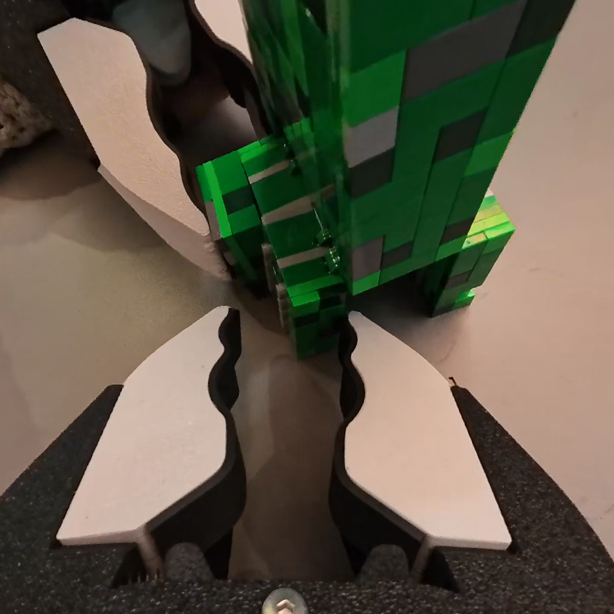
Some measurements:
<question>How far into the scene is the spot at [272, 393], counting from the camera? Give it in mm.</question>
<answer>151</answer>
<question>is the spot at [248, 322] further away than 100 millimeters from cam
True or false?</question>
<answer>True.</answer>
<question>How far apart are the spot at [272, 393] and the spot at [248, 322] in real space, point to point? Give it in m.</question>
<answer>0.033</answer>
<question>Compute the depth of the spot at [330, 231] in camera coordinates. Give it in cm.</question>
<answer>10.9</answer>
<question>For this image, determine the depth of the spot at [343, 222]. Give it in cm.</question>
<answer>8.9</answer>
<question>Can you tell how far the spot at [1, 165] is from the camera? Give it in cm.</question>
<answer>23.5</answer>
